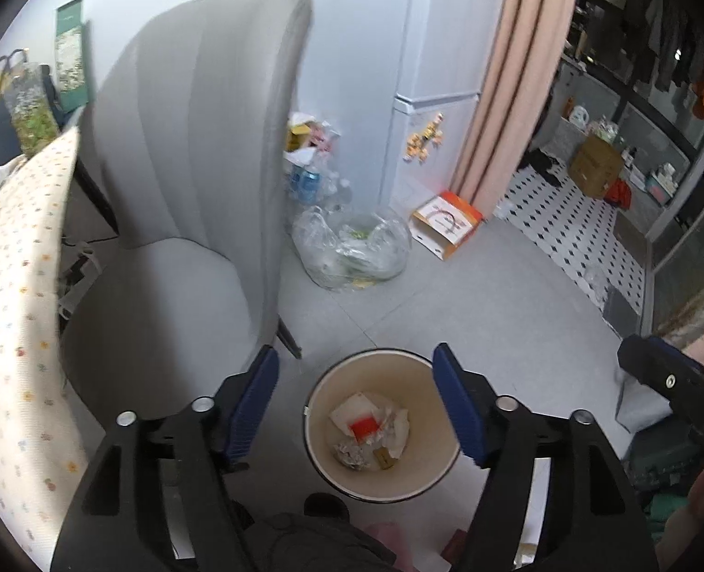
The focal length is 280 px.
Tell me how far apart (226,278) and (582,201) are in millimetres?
2323

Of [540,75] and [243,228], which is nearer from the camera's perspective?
[243,228]

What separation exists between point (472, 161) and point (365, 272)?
0.67 metres

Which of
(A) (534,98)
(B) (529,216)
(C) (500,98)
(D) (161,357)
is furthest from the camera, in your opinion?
(B) (529,216)

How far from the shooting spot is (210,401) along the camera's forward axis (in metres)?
0.07

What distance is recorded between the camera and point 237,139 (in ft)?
0.81

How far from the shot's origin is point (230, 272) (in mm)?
472

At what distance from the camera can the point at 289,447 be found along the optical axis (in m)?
0.70

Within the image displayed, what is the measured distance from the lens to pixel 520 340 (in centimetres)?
91.9

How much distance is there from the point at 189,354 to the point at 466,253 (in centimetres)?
107.3

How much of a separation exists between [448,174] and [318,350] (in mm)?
864

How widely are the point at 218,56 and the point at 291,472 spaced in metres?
0.91

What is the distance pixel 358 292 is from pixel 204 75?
808mm

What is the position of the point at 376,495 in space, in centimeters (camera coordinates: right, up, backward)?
(3.5, -30.9, -33.5)

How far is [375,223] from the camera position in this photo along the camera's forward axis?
32.79 inches

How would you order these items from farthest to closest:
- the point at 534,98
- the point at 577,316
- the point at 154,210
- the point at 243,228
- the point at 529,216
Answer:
1. the point at 529,216
2. the point at 577,316
3. the point at 534,98
4. the point at 154,210
5. the point at 243,228

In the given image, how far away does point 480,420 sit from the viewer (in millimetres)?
69

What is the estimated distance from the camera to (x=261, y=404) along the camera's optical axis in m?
0.09

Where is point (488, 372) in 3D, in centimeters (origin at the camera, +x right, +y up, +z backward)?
(45.7, -29.6, -84.9)

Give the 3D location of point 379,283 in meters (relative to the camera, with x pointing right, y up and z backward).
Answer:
(0.097, 0.008, -1.007)

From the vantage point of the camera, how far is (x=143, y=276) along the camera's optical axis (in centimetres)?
44.5

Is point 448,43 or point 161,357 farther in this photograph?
point 448,43
